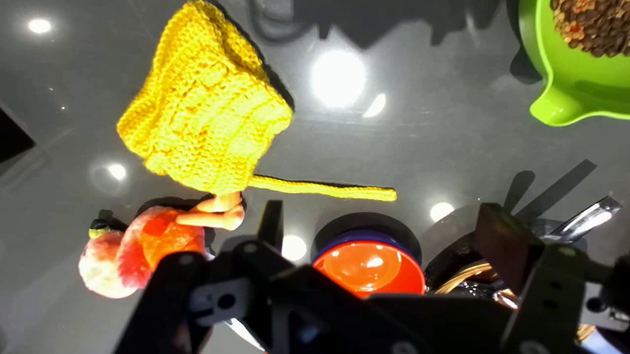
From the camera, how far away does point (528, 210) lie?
0.420 m

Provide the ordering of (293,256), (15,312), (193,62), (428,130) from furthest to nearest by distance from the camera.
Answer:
(15,312) > (293,256) > (428,130) > (193,62)

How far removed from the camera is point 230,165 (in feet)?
1.278

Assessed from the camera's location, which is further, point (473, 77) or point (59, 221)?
point (59, 221)

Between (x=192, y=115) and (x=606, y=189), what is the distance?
17.78 inches

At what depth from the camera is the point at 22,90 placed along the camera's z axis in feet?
1.343

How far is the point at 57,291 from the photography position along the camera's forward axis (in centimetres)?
54.8

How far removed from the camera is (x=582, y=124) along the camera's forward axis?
37.2cm

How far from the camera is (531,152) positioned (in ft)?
1.281

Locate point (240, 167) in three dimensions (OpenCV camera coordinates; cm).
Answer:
(-8.1, -1.1, 39.3)

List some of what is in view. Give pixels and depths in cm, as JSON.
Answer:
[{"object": "yellow knit", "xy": [206, 123], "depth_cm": 36.5}]

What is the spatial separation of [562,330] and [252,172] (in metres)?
0.352

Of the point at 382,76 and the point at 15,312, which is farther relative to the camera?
the point at 15,312

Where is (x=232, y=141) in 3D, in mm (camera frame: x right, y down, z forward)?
(-88, -38, 382)

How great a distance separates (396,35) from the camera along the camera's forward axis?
351 mm

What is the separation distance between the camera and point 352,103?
38.5 cm

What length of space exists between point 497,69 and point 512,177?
125 mm

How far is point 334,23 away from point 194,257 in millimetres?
305
